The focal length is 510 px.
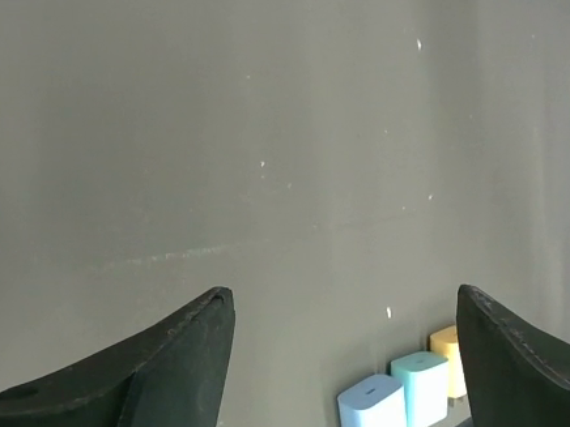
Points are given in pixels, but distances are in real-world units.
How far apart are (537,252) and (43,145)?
1.432 feet

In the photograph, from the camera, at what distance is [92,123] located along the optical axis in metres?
0.225

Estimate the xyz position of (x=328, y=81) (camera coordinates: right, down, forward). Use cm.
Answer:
(2.6, -7.7, 30.2)

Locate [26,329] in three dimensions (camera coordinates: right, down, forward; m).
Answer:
(-0.103, 0.047, 0.214)

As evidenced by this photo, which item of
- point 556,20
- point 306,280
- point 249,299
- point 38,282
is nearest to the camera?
point 38,282

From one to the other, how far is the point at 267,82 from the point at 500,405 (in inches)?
8.38

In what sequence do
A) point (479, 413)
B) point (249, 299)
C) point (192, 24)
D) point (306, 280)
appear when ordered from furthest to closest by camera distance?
point (306, 280) → point (249, 299) → point (192, 24) → point (479, 413)

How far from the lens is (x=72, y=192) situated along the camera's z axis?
0.222 metres

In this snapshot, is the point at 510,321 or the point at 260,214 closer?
the point at 510,321

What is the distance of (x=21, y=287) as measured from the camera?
212 millimetres

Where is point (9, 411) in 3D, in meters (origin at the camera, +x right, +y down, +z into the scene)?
(-0.033, 0.024, 0.064)

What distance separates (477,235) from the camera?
408 millimetres

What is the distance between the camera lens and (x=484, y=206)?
412 millimetres

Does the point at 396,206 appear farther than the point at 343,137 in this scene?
Yes

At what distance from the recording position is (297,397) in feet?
0.987

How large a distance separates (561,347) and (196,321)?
0.076m

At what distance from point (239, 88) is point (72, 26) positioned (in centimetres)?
8.0

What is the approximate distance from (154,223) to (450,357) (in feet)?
0.770

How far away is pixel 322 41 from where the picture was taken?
0.297m

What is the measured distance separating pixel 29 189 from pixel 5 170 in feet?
0.035

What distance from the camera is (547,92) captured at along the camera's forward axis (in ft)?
1.533

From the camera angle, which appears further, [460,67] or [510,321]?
[460,67]

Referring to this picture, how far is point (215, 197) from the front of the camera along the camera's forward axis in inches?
10.29
